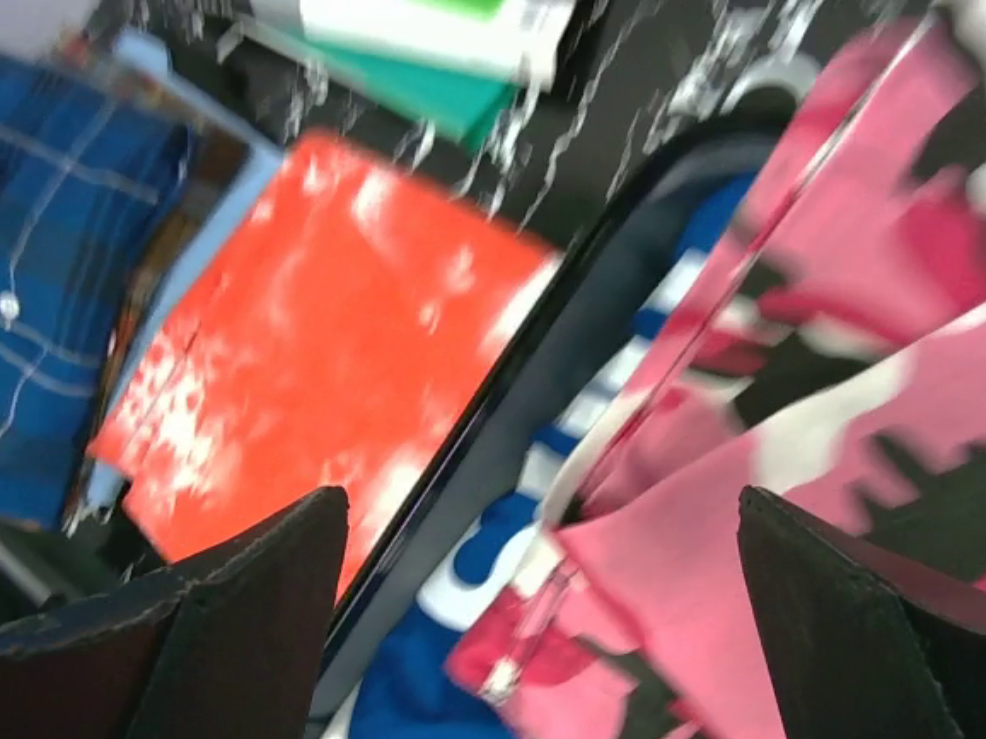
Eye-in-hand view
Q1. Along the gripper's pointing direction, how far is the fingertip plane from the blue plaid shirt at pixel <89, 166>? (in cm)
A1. 29.3 centimeters

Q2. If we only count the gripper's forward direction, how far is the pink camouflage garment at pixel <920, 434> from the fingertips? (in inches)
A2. 1.6 inches

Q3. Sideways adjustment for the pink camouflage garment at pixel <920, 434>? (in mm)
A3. right by 111 millimeters

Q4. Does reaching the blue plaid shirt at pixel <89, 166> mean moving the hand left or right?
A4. left

